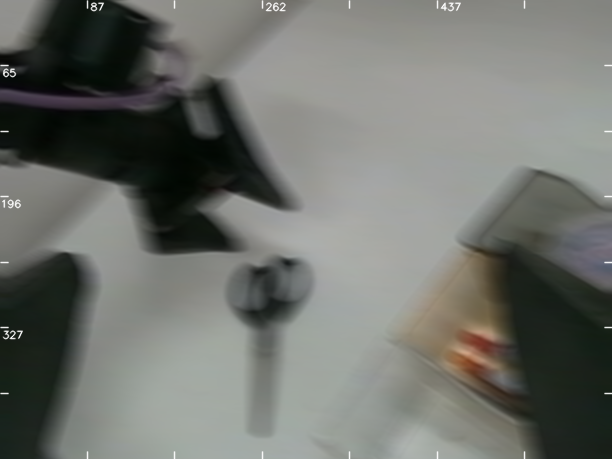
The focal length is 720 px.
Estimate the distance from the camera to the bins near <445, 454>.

About 472 millimeters from the camera.

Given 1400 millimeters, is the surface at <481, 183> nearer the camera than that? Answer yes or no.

yes

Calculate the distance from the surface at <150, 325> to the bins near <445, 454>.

Straight line: 307 millimeters.

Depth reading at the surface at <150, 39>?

It's 460 millimeters away.

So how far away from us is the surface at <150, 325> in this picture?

It's 665 millimeters away.

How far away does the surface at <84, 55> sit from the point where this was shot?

The depth is 437 millimeters.

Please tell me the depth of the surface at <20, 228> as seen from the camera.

Maybe 841 millimeters.

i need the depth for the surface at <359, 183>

Around 663 millimeters.

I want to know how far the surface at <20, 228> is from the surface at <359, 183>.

I'd say 423 millimeters.

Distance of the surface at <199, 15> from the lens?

The depth is 888 millimeters.

